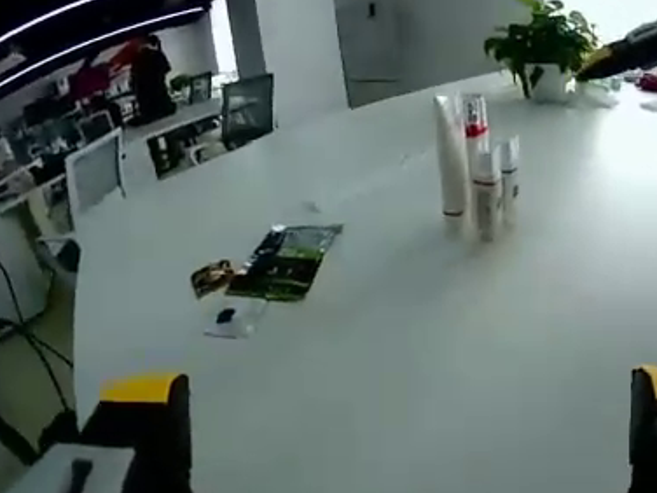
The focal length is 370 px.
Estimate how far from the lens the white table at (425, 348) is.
0.316 m

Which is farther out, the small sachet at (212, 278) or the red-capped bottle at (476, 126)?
The small sachet

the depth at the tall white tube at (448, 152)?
0.395 m

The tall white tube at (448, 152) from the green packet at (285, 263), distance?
0.249 m

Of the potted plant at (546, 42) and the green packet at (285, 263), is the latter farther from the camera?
No

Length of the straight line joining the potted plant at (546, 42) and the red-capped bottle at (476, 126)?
0.760 m

